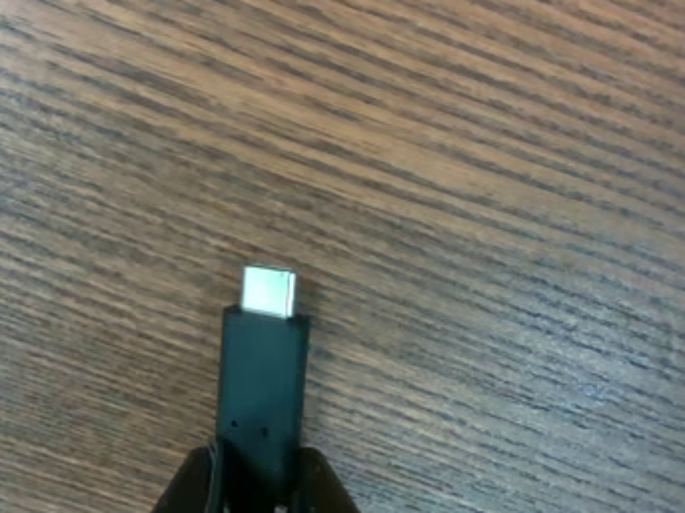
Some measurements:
Along the viewing direction, how far away is pixel (184,308)? Give it in inches.
=> 3.6
How much distance separates the camera from pixel (18,24)? Give it in inches.
=> 3.2
In this image, is pixel (372,324) over 6 inches away from the camera?
=> No
Find the distance between pixel (282,472) and the camera. Give it in inches.
=> 3.5
How far from the camera would you say pixel (76,184) is? Give it in inches.
=> 3.4
Pixel (282,472) is how far from pixel (372,324)? Give it in inches.
=> 1.0
Find the distance between pixel (74,72) and the camera. Give it in inches.
=> 3.3
